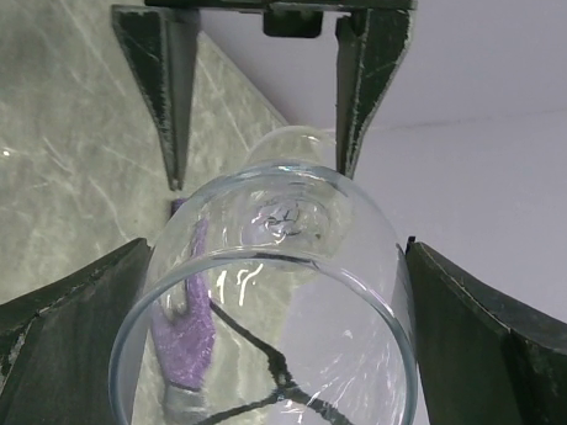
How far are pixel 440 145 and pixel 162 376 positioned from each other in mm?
691

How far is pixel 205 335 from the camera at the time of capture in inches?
5.31

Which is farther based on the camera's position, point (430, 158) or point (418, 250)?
point (430, 158)

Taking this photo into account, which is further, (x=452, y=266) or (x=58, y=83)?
(x=58, y=83)

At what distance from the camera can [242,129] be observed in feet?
2.156

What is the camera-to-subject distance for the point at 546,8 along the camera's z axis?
50.5cm

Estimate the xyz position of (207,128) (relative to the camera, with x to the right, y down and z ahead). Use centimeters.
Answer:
(-9.3, -10.3, 59.5)

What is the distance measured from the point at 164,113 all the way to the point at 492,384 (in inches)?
6.68

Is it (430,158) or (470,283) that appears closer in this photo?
(470,283)

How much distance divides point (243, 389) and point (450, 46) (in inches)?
22.12

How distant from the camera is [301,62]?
2.189 ft

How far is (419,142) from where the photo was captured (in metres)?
0.761

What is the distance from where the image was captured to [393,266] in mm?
129

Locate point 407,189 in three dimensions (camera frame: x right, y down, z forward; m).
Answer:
(0.191, -0.036, 0.743)

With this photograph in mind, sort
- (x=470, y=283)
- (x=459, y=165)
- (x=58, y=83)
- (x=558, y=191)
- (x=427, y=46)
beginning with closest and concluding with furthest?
(x=470, y=283)
(x=58, y=83)
(x=427, y=46)
(x=558, y=191)
(x=459, y=165)

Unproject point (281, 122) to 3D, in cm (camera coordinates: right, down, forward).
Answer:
(-0.3, -14.0, 75.0)

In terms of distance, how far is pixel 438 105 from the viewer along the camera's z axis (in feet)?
2.330

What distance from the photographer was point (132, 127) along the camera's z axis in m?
0.491

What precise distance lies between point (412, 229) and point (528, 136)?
0.702 ft

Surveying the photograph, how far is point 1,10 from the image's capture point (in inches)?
14.79

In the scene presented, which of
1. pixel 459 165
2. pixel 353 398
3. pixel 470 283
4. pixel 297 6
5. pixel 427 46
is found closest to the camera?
pixel 470 283

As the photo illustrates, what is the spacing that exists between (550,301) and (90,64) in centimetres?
59.0

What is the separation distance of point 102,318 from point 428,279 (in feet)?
0.249
